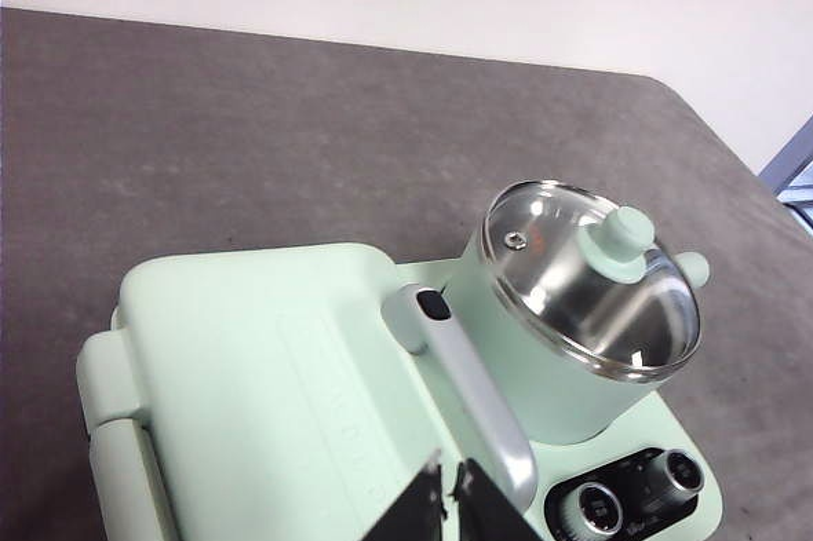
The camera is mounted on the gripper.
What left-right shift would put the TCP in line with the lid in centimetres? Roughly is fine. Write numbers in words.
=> right eight centimetres
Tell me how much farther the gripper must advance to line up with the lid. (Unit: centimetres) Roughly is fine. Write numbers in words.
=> twenty-five centimetres
